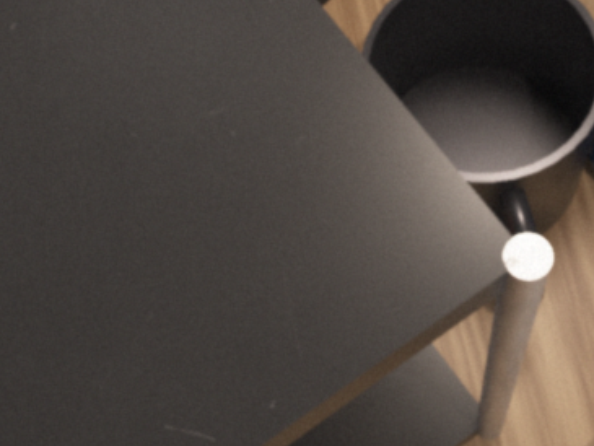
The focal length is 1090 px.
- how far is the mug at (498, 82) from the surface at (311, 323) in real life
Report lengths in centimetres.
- 26.6 centimetres
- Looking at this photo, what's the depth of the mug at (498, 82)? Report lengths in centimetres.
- 47.5 centimetres
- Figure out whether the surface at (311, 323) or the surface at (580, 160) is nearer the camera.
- the surface at (311, 323)
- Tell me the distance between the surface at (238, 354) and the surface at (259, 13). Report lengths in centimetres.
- 8.4 centimetres
